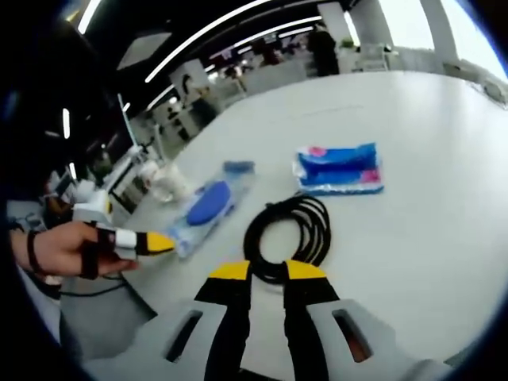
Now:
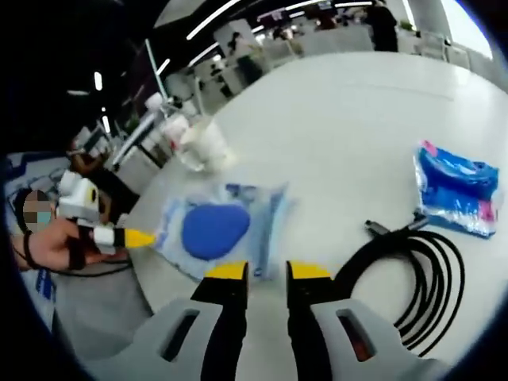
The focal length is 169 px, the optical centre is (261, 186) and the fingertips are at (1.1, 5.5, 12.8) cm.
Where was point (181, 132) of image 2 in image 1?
[153, 172]
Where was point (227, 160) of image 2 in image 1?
[186, 190]
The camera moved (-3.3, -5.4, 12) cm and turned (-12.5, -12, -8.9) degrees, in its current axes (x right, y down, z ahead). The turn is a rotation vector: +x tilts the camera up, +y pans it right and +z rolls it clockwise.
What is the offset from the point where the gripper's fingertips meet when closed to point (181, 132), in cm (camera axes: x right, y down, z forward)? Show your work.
Match in image 1: (153, 172)
Lens distortion: too large to triangulate
Estimated depth ≈ 26.5 cm
Right of the camera ≈ -14.2 cm
Down from the camera ≈ -9.7 cm
Offset = (right, down, depth) − fingertips = (-14.2, -9.7, 26.5) − (1.1, 5.5, 12.8) = (-15.3, -15.2, 13.7) cm
Would the fingertips close on that exact spot? no
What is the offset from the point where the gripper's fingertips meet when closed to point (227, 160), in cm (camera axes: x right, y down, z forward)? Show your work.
Match in image 1: (186, 190)
Lens distortion: small
Corrected for the turn = (186, 190) rotated by (12.5, 12, 8.9) degrees = (227, 145)
Shift in y = 145 − 160 = -15 px
Pixels from centre = 145 − 186 = -41 px
Depth = (focal length × move down − pixels from centre × move ahead) / shift = (169 × (-5.4) − (-41) × 12) / (-15) = (-912.6 − (-492)) / (-15) = -420.6 / (-15) = 28.0 cm
Right of the camera ≈ -5.8 cm
Down from the camera ≈ -4.4 cm
Offset = (right, down, depth) − fingertips = (-5.8, -4.4, 28.0) − (1.1, 5.5, 12.8) = (-6.9, -9.9, 15.2) cm
Would the fingertips close on that exact spot? no
